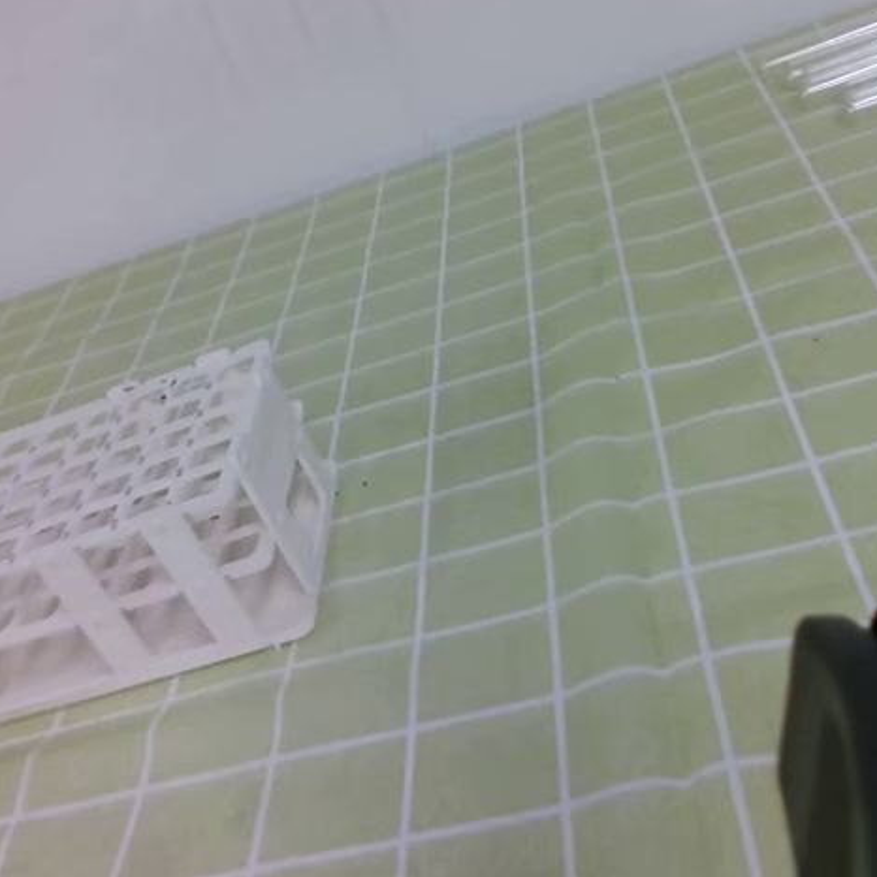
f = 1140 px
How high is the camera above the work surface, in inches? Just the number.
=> 9.8
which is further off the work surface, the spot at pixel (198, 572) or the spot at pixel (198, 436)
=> spot at pixel (198, 436)
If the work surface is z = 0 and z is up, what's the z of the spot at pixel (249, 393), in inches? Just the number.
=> 2.6
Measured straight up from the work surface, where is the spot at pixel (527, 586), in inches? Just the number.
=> 0.0
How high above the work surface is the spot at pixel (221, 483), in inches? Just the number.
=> 2.5
